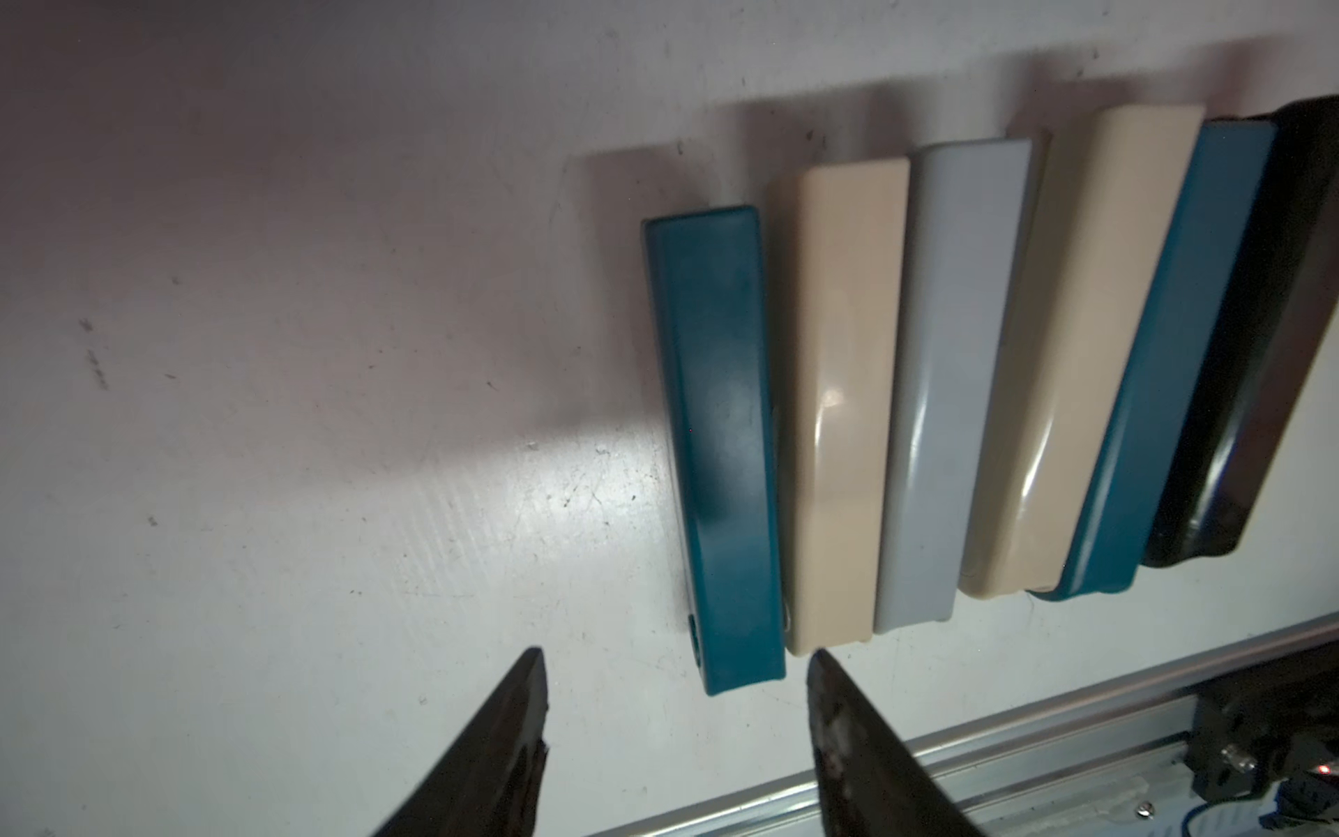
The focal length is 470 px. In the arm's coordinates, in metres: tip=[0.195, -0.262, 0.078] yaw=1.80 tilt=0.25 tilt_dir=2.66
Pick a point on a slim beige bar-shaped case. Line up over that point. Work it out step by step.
Slim beige bar-shaped case: at (1118, 161)
Going straight down, the gripper lands at: (636, 513)
Gap right in the image: about 0.118 m
Gap up in the image: about 0.098 m
Image right, in the arm's axes = (cos(yaw), sin(yaw)) = (cos(1.80), sin(1.80)) = (-0.227, 0.974)
Image up, in the arm's axes = (-sin(yaw), cos(yaw)) = (-0.974, -0.227)
Move = gap right * image right + gap up * image up = 0.118 * (-0.227, 0.974) + 0.098 * (-0.974, -0.227) = (-0.122, 0.093) m
Target = tip + move = (0.195, -0.262) + (-0.122, 0.093) = (0.073, -0.169) m
Length of the move = sqrt((-0.122)^2 + 0.093^2) = 0.153 m
Lined up to begin with (within 0.02 m)? 0.153 >= 0.02, so no
